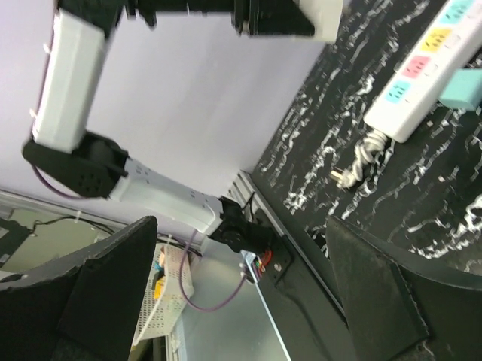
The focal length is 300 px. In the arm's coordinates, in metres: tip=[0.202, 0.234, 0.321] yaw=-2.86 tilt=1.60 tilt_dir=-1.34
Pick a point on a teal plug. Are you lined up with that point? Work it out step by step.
Teal plug: pixel (462, 92)
Going straight down, the gripper lands: right of the picture
Error right in the picture ≈ 0.104 m (measured parallel to the ground, though from here the point appears left of the landing spot)
Error up in the picture ≈ 0.244 m
Picture right, in the arm's axes = (cos(yaw), sin(yaw)) = (cos(-2.86), sin(-2.86)) = (-0.961, -0.278)
Picture up, in the arm's axes = (-sin(yaw), cos(yaw)) = (0.278, -0.961)
Move = error right × picture right + error up × picture up = 0.104 × (-0.961, -0.278) + 0.244 × (0.278, -0.961) = (-0.032, -0.263) m
New position = tip + move = (0.202, 0.234) + (-0.032, -0.263) = (0.170, -0.029) m
Length of the move = √((-0.032)² + (-0.263)²) = 0.265 m
Lined up (within 0.02 m)? 0.265 ≥ 0.02, so no
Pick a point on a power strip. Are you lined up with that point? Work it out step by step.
Power strip: pixel (450, 40)
Going straight down, the gripper lands: right of the picture
Error right in the picture ≈ 0.134 m (measured parallel to the ground, though from here the point appears left of the landing spot)
Error up in the picture ≈ 0.328 m
Picture right, in the arm's axes = (cos(yaw), sin(yaw)) = (cos(-2.86), sin(-2.86)) = (-0.961, -0.278)
Picture up, in the arm's axes = (-sin(yaw), cos(yaw)) = (0.278, -0.961)
Move = error right × picture right + error up × picture up = 0.134 × (-0.961, -0.278) + 0.328 × (0.278, -0.961) = (-0.038, -0.352) m
New position = tip + move = (0.202, 0.234) + (-0.038, -0.352) = (0.164, -0.118) m
Length of the move = √((-0.038)² + (-0.352)²) = 0.354 m
Lined up (within 0.02 m)? 0.354 ≥ 0.02, so no
